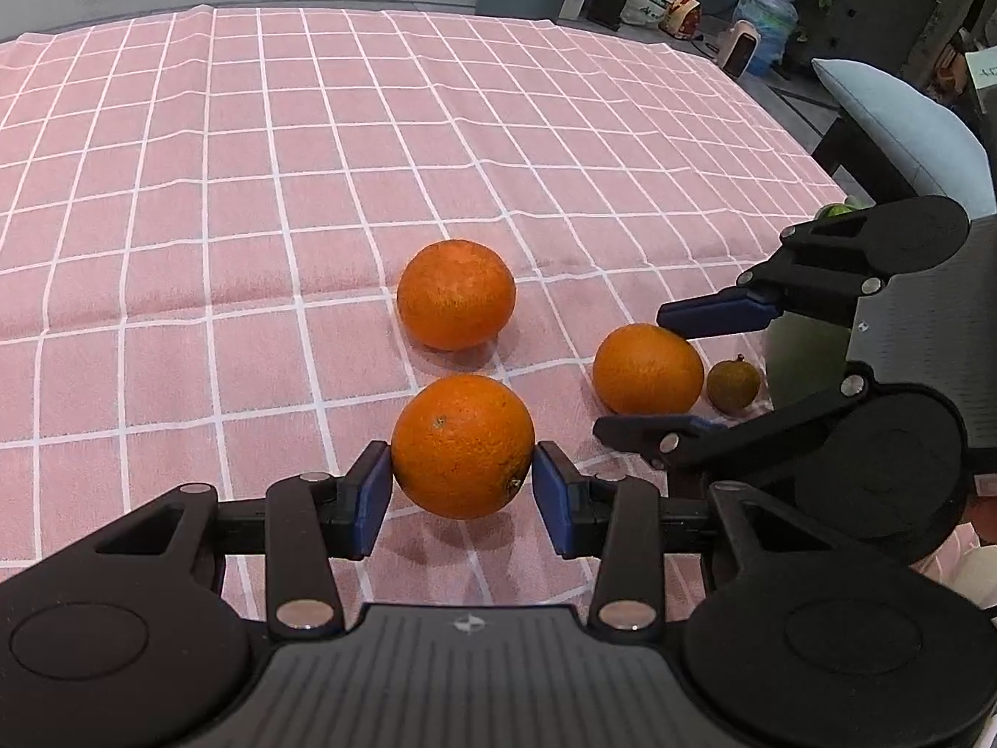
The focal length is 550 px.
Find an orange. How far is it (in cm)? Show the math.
Pixel: (463, 447)
Edge pixels: (430, 512), (496, 380)
Size in the image = sqrt((496 - 430)^2 + (512 - 380)^2) = 148 px
Physical size ≈ 4.2 cm
Depth = focal length * physical size / size in the image = 550 * 4.2 / 148 = 15.6 cm
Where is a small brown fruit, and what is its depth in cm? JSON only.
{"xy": [734, 385], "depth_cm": 23.7}
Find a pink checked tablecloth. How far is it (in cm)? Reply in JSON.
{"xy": [186, 216], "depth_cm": 23.8}
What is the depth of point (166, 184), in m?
0.247
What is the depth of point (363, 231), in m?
0.260
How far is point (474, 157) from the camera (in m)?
0.319
